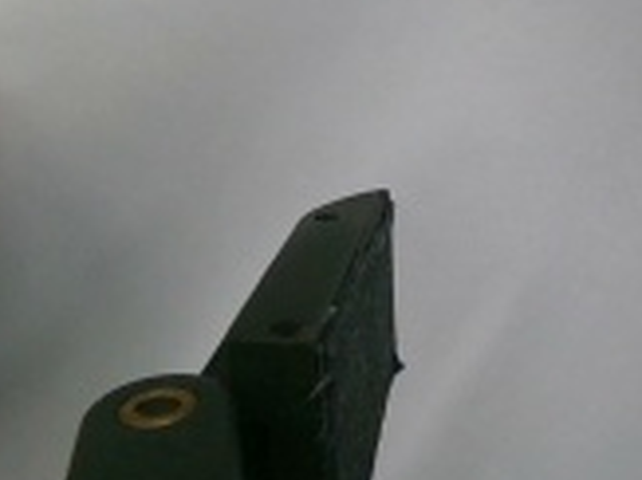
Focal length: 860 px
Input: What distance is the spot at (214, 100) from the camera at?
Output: 19.6 cm
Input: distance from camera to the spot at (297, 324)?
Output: 7.9 cm
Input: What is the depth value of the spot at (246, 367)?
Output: 7.7 cm
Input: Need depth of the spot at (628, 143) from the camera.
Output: 19.2 cm
